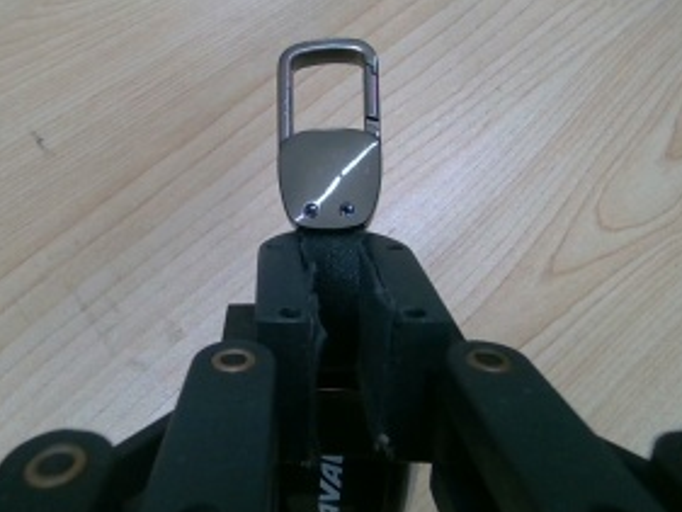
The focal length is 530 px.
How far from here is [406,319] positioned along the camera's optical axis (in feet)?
0.264

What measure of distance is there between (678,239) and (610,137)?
0.046 m

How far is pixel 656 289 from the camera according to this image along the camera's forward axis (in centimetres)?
19.7

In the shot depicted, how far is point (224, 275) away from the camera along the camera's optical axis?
0.187m

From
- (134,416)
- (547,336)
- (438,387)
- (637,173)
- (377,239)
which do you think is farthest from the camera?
(637,173)

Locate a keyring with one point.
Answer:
(326, 139)

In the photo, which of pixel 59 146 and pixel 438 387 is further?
pixel 59 146

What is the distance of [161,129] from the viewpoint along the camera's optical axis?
8.10 inches

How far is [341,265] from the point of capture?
0.104m

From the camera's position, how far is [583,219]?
205 millimetres

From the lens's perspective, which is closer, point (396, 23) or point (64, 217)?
point (64, 217)

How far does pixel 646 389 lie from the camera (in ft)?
0.606

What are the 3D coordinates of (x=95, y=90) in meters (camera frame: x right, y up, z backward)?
(-0.103, 0.070, -0.210)

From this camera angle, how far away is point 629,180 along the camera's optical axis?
212 millimetres

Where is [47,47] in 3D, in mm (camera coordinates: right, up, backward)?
(-129, 92, -216)

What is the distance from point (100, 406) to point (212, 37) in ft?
0.518

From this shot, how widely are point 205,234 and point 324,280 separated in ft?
0.331

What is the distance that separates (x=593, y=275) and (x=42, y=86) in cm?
23.0
